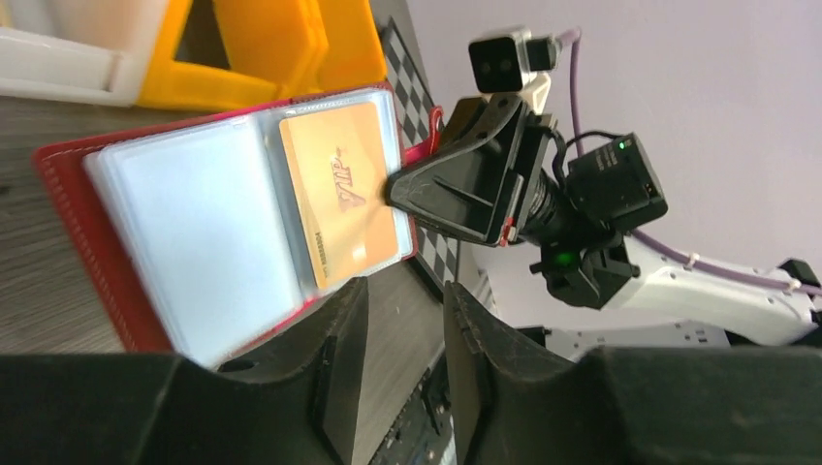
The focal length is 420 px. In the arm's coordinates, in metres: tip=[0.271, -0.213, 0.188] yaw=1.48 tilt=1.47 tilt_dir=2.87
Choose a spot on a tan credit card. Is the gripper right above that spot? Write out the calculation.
Tan credit card: pixel (332, 138)
Where the gripper would land: (251, 315)
Offset right in the picture ≈ -0.003 m
Offset up in the picture ≈ 0.081 m
Picture right, in the arm's axes = (cos(yaw), sin(yaw)) = (cos(1.48), sin(1.48)) = (0.091, 0.996)
Picture up, in the arm's axes = (-sin(yaw), cos(yaw)) = (-0.996, 0.091)
Move = offset right · picture right + offset up · picture up = -0.003 · (0.091, 0.996) + 0.081 · (-0.996, 0.091) = (-0.081, 0.004) m
Goal = tip + move = (0.271, -0.213) + (-0.081, 0.004) = (0.190, -0.209) m
Distance to move = √((-0.081)² + 0.004²) = 0.081 m
Lined up (within 0.02 m)? 0.081 ≥ 0.02, so no
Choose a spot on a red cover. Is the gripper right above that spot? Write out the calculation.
Red cover: pixel (58, 159)
Where the gripper would land: (251, 315)
Offset right in the picture ≈ -0.085 m
Offset up in the picture ≈ 0.026 m
Picture right, in the arm's axes = (cos(yaw), sin(yaw)) = (cos(1.48), sin(1.48)) = (0.091, 0.996)
Picture up, in the arm's axes = (-sin(yaw), cos(yaw)) = (-0.996, 0.091)
Move = offset right · picture right + offset up · picture up = -0.085 · (0.091, 0.996) + 0.026 · (-0.996, 0.091) = (-0.034, -0.082) m
Goal = tip + move = (0.271, -0.213) + (-0.034, -0.082) = (0.237, -0.295) m
Distance to move = √((-0.034)² + (-0.082)²) = 0.089 m
Lined up (within 0.02 m)? 0.089 ≥ 0.02, so no
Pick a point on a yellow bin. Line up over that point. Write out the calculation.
Yellow bin: pixel (300, 44)
Where the gripper would land: (251, 315)
Offset right in the picture ≈ 0.018 m
Offset up in the picture ≈ 0.212 m
Picture right, in the arm's axes = (cos(yaw), sin(yaw)) = (cos(1.48), sin(1.48)) = (0.091, 0.996)
Picture up, in the arm's axes = (-sin(yaw), cos(yaw)) = (-0.996, 0.091)
Move = offset right · picture right + offset up · picture up = 0.018 · (0.091, 0.996) + 0.212 · (-0.996, 0.091) = (-0.210, 0.037) m
Goal = tip + move = (0.271, -0.213) + (-0.210, 0.037) = (0.061, -0.176) m
Distance to move = √((-0.210)² + 0.037²) = 0.213 m
Already lined up (within 0.02 m)? 0.213 ≥ 0.02, so no
